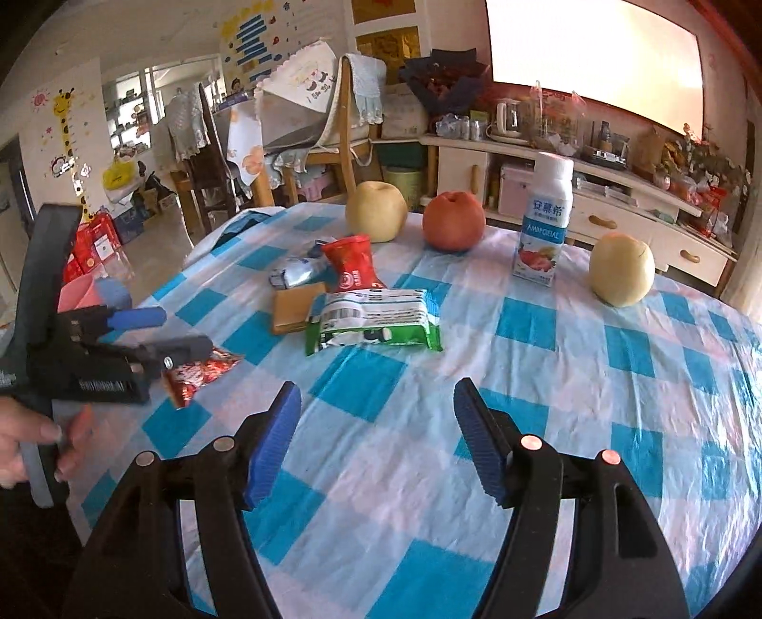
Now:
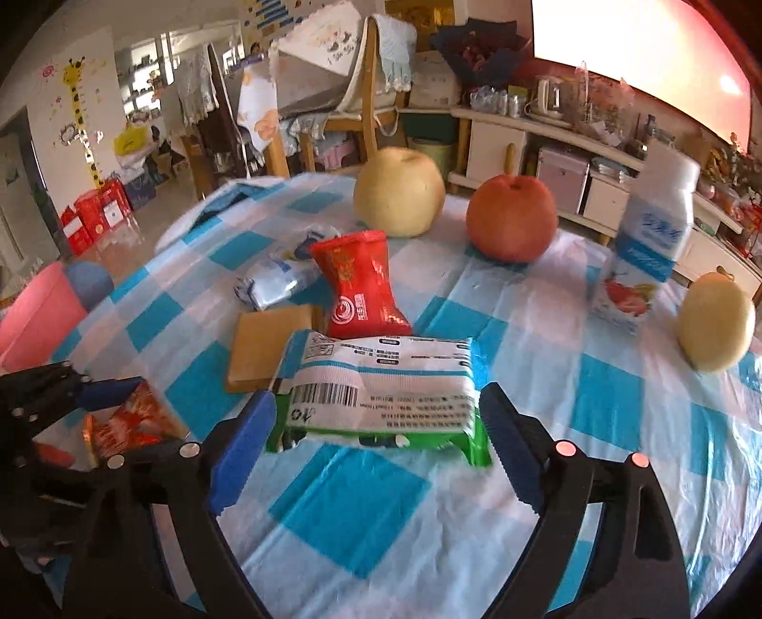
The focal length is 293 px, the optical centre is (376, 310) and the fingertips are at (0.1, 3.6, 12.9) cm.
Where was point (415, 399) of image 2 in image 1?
[392, 313]
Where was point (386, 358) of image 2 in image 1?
[374, 297]
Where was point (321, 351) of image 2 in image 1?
[336, 297]
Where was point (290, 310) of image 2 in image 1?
[310, 286]
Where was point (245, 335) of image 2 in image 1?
[282, 302]
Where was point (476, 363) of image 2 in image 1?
[429, 301]
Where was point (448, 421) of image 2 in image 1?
[411, 320]
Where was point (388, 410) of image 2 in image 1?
[378, 318]
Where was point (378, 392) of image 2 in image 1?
[371, 312]
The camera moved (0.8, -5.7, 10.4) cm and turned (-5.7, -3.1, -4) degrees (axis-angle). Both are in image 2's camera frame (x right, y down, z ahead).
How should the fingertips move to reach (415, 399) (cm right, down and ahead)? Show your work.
Match in image 1: (392, 313)
Lens distortion: small
Corrected for the turn = (392, 313) rotated by (5.7, 3.1, 4) degrees = (409, 285)
Shift in y = 285 - 399 = -114 px
Pixels from centre = 285 - 310 = -25 px
Depth = (focal length * move down - pixels from centre * move ahead) / shift = (293 * (-5.7) - (-25) * 10.4) / (-114) = (-1670.1 - (-260)) / (-114) = -1410.1 / (-114) = 12.4 cm
Right of the camera = (x - centre x) * depth / focal length = (415 - 376) * 12.4 / 293 = 1.7 cm
Down from the camera = (y - centre y) * depth / focal length = (399 - 310) * 12.4 / 293 = 3.8 cm
Offset = (right, down, depth) - fingertips = (1.7, 3.8, 12.4) - (0.1, 3.6, 12.9) = (1.6, 0.2, -0.5) cm
Between the fingers? yes
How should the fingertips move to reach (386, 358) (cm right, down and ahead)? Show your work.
Match in image 1: (374, 297)
Lens distortion: small
Corrected for the turn = (374, 297) rotated by (5.7, 3.1, 4) degrees = (392, 268)
Shift in y = 268 - 358 = -90 px
Pixels from centre = 268 - 310 = -42 px
Depth = (focal length * move down - pixels from centre * move ahead) / shift = (293 * (-5.7) - (-42) * 10.4) / (-90) = (-1670.1 - (-436.8)) / (-90) = -1233.3 / (-90) = 13.7 cm
Right of the camera = (x - centre x) * depth / focal length = (386 - 376) * 13.7 / 293 = 0.5 cm
Down from the camera = (y - centre y) * depth / focal length = (358 - 310) * 13.7 / 293 = 2.2 cm
Offset = (right, down, depth) - fingertips = (0.5, 2.2, 13.7) - (0.1, 3.6, 12.9) = (0.4, -1.4, 0.8) cm
Between the fingers? maybe
